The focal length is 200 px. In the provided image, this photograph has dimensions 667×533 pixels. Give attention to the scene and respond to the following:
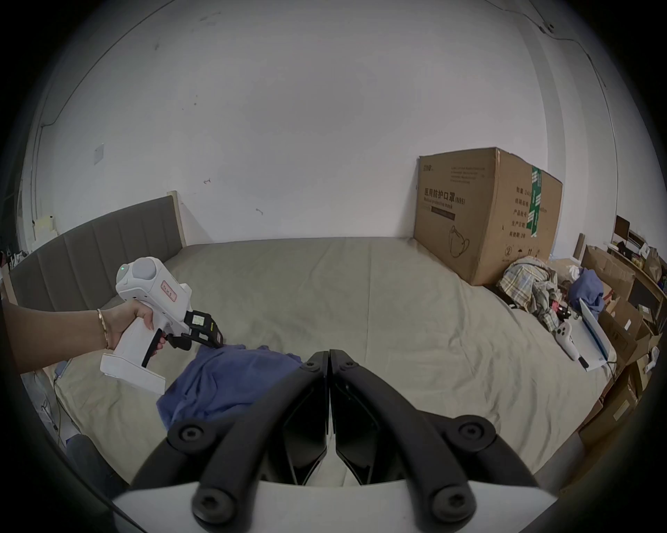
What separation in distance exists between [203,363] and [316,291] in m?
0.390

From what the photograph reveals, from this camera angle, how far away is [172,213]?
3.119 feet

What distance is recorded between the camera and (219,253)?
3.001ft

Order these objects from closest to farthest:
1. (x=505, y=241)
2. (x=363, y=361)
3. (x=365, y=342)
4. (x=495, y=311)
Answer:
(x=363, y=361), (x=365, y=342), (x=495, y=311), (x=505, y=241)

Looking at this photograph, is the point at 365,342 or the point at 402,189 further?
the point at 402,189

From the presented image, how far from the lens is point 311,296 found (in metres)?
0.570

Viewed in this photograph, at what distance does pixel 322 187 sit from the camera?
3.404 ft

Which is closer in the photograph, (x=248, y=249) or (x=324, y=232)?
(x=248, y=249)

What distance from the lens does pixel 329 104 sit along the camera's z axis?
2.731ft

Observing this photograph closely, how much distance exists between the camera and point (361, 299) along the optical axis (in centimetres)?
55.4

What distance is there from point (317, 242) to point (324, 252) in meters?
0.169

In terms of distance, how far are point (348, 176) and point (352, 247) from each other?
0.409 metres

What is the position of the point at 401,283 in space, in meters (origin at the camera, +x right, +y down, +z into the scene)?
(0.228, 0.054, 0.635)

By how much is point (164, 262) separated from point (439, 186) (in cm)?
151.2

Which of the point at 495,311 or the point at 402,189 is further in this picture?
the point at 402,189

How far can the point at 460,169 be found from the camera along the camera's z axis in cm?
62.4

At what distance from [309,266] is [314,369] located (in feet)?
2.240

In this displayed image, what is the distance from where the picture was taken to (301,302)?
0.540 metres

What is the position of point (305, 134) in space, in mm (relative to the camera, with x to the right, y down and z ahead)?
(-150, -716, 908)

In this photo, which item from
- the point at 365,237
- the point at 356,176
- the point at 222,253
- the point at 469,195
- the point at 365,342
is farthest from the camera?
the point at 365,237

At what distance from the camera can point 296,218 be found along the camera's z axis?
1103mm

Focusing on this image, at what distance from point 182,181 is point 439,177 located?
149.1cm

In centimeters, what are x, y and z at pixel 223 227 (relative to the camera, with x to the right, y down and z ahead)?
(-68.6, -25.1, 109.8)
